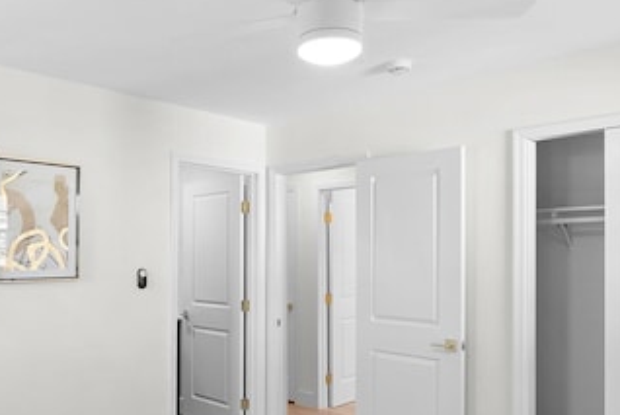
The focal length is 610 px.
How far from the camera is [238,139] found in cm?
457

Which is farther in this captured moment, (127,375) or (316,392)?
(316,392)

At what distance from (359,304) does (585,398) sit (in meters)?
1.51

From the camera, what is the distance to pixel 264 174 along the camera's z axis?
187 inches

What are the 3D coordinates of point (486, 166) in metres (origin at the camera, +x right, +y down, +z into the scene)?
(0.99, -0.23, 3.61)

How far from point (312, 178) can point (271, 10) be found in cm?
322

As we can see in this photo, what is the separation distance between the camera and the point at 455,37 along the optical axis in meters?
3.01

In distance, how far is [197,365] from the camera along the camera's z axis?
16.8 feet

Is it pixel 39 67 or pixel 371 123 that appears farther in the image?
pixel 371 123

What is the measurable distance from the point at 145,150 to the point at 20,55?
1044 mm

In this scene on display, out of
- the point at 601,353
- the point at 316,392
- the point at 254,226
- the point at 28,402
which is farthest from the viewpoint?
the point at 316,392

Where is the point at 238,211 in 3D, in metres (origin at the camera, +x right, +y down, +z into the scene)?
(-0.57, 0.03, 4.75)

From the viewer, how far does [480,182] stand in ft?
11.9

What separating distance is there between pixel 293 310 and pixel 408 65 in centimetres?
309

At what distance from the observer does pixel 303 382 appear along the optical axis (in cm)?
574

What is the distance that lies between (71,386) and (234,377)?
1.56 meters

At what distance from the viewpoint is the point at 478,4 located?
205 centimetres

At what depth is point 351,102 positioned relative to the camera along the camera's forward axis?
4152 millimetres

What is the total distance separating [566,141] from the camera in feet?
13.4

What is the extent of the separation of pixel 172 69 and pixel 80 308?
1511 mm

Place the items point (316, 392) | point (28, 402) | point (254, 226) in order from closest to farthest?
point (28, 402) → point (254, 226) → point (316, 392)

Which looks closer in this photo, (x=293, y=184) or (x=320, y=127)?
(x=320, y=127)

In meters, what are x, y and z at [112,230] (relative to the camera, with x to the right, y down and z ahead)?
(-1.25, 0.15, 3.73)
